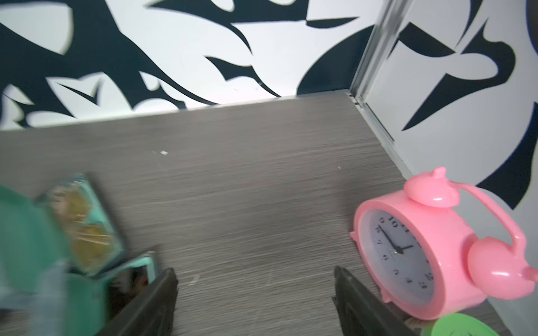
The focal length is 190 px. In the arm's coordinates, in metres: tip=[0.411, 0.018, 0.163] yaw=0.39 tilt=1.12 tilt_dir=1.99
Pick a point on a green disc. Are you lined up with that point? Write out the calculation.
Green disc: pixel (457, 325)
Where the gripper would land if lowered straight down: (271, 303)
Gap right in the picture ≈ 0.157 m
Gap up in the picture ≈ -0.018 m
Picture right, in the arm's axes = (cos(yaw), sin(yaw)) = (cos(0.39), sin(0.39)) = (0.925, 0.380)
Picture up, in the arm's axes = (-sin(yaw), cos(yaw)) = (-0.380, 0.925)
Move = gap right · picture right + gap up · picture up = 0.157 · (0.925, 0.380) + (-0.018) · (-0.380, 0.925) = (0.152, 0.043) m
New position = tip + move = (0.411, 0.018) + (0.152, 0.043) = (0.563, 0.061) m
Distance to move = √(0.152² + 0.043²) = 0.158 m
Lined up (within 0.02 m)? 0.158 ≥ 0.02, so no
